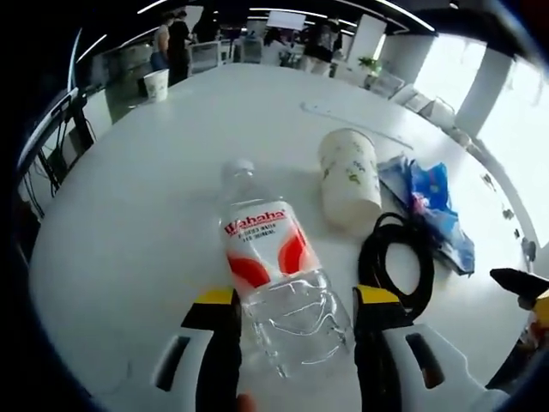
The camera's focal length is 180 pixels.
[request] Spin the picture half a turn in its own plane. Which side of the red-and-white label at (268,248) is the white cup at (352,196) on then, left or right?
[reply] left
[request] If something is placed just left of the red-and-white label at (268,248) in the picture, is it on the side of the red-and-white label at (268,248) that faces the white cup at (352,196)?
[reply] no
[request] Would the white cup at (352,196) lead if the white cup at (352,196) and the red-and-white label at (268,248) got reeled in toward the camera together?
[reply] no
